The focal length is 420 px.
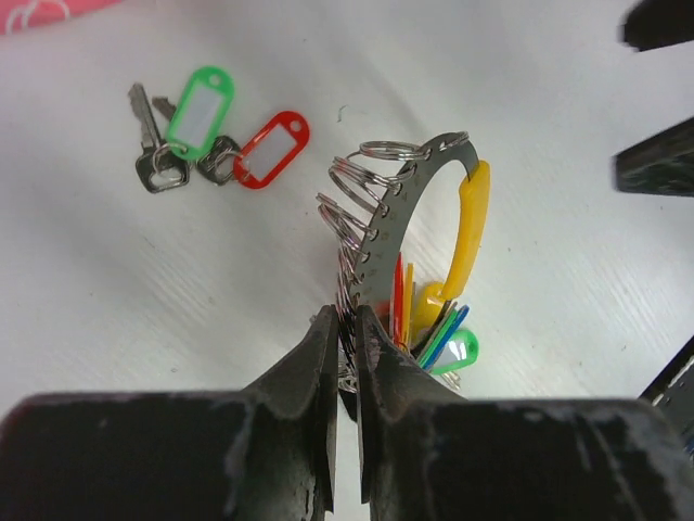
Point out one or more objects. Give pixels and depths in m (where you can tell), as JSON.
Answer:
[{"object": "red tag", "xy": [272, 150], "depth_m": 0.225}, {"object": "green tag", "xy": [197, 109], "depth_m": 0.211}, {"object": "keyring", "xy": [390, 223]}, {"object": "yellow clasp", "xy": [468, 228], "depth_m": 0.186}, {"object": "keys", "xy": [157, 163], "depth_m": 0.211}]

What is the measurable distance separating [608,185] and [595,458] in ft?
1.014

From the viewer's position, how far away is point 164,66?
0.207 m

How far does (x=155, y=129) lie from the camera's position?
209 millimetres

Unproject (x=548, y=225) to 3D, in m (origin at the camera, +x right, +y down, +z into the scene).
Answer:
(0.129, -0.023, 0.279)

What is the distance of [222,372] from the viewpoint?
0.773 ft

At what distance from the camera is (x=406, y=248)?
0.835 feet

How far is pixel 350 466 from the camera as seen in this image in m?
0.265

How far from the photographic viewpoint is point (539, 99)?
0.867 feet

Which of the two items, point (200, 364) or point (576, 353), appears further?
point (576, 353)

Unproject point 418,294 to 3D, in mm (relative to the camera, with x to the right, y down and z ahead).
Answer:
(39, 21, 259)

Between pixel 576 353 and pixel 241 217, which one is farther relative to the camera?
pixel 576 353

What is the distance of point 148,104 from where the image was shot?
0.207 meters

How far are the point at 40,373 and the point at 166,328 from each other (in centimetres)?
6.3

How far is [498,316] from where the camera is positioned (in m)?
0.279

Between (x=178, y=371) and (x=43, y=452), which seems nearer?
(x=43, y=452)

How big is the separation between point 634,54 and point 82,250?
35.5 cm

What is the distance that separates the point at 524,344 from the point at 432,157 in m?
0.193
